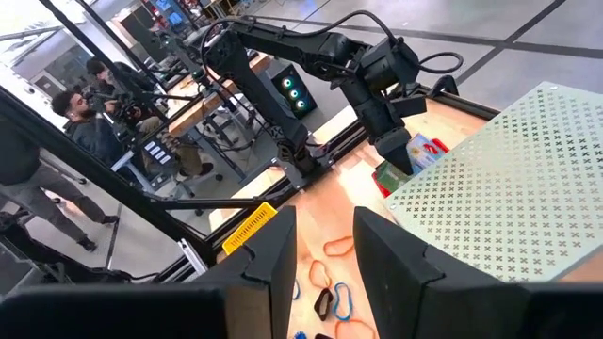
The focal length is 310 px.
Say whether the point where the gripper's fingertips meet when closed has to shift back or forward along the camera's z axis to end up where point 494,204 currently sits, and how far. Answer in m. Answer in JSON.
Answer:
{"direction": "forward", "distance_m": 0.278}

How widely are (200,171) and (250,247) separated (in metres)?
2.63

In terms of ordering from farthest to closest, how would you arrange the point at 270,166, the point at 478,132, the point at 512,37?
the point at 512,37 > the point at 270,166 > the point at 478,132

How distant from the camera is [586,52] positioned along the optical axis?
5.529 feet

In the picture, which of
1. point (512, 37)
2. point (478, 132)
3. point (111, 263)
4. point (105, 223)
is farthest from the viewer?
point (105, 223)

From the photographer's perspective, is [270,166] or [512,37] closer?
[270,166]

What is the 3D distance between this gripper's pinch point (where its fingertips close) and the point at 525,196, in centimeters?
37.6

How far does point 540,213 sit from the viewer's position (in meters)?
0.35

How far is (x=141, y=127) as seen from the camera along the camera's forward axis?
81.60 inches

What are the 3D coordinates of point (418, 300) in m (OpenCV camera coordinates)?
(0.024, 0.027, 0.062)

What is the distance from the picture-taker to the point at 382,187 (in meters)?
0.61

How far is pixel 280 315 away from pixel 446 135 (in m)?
0.71

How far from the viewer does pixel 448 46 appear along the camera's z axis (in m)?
2.42

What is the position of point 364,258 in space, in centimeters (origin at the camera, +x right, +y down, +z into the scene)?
(2.0, 2.8, 9.4)

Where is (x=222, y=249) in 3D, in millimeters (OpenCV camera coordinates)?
(-212, 223, 835)

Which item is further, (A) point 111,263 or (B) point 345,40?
(A) point 111,263

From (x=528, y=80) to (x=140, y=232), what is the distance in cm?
333.9

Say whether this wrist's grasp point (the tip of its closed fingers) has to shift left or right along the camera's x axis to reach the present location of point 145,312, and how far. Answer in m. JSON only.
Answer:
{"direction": "left", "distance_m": 0.028}

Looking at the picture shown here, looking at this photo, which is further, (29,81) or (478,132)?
(29,81)

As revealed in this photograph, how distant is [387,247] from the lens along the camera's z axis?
2.99 inches

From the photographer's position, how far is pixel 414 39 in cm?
277.7

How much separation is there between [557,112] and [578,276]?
224 mm

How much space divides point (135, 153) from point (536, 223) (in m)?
2.28

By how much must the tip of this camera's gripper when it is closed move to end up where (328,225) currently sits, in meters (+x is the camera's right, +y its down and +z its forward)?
(0.053, 0.113, 0.587)

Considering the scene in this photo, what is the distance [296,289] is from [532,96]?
535 mm

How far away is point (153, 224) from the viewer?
722mm

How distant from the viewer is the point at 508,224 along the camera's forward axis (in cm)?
36.3
